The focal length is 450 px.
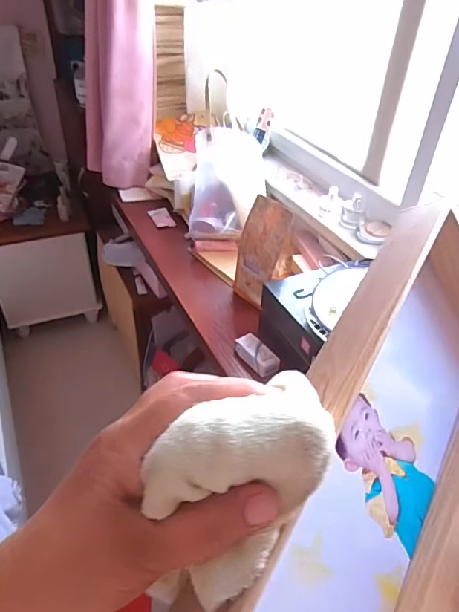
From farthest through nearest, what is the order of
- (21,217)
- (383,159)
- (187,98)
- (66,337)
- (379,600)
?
(66,337), (21,217), (187,98), (383,159), (379,600)

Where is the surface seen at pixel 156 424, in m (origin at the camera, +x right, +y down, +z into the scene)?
(-0.032, 0.052, 0.200)

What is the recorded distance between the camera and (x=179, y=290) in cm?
129.9

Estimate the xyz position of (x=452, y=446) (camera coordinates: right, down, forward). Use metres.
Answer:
(0.178, 0.112, 0.362)

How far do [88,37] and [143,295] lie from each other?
0.749 meters

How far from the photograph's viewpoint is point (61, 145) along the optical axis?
214.3cm

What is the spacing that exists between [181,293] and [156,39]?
0.724m

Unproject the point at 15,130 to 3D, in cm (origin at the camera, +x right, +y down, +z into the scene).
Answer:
(-89.6, -73.4, 189.5)

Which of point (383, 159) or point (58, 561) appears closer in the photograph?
point (58, 561)

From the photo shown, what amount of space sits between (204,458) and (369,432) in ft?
0.513

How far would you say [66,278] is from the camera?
6.416ft

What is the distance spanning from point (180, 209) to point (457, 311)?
981mm

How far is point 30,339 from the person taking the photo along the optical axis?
2059 mm

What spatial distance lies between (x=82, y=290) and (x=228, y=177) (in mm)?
1117

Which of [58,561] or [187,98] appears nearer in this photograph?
[58,561]

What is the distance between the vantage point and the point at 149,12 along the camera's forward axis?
1195 millimetres

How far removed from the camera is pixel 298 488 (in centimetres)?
19.1

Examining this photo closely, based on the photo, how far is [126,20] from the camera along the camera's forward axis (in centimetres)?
116.2

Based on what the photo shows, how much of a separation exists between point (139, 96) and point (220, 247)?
50.4 cm

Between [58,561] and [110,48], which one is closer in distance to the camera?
[58,561]

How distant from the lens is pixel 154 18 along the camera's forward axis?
1.239 meters

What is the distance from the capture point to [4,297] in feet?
6.047

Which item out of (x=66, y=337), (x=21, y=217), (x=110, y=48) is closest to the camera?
(x=110, y=48)
